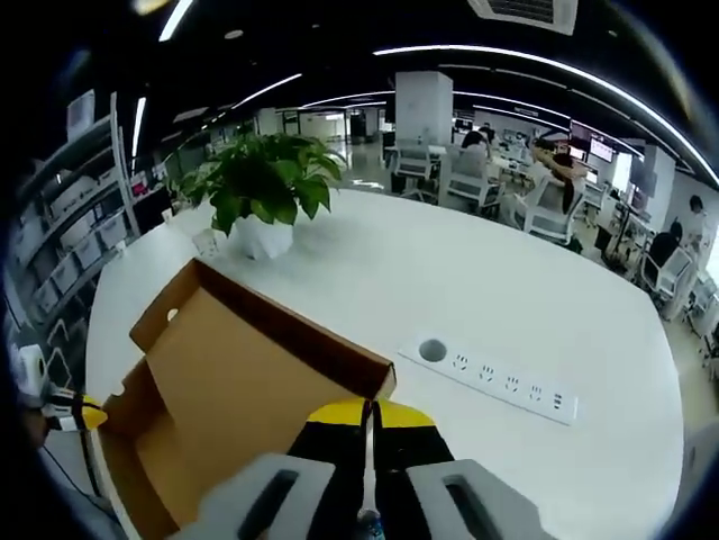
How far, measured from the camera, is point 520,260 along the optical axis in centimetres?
52.1

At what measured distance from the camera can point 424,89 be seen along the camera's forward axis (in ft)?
11.932

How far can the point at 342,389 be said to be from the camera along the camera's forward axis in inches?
6.31

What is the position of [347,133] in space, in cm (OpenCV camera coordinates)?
(-61.8, -412.9, 527.6)

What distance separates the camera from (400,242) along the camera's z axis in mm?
586

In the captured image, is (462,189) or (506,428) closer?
(506,428)

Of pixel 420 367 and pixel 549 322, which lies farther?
pixel 549 322

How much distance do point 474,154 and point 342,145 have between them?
4.694 metres

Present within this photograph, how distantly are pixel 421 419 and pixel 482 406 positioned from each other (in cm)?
22.8

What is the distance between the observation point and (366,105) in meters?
4.665

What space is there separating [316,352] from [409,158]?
316.9 cm

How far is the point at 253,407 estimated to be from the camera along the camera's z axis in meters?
0.150

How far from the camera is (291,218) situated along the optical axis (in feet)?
1.560

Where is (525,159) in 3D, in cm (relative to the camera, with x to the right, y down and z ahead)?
(345.9, -292.8, 390.8)

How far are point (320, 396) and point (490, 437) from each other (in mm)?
215

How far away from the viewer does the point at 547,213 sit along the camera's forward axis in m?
1.459

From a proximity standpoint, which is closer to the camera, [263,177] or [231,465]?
[231,465]

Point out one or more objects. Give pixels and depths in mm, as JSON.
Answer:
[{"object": "white socket strip", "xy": [494, 378], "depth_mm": 284}]
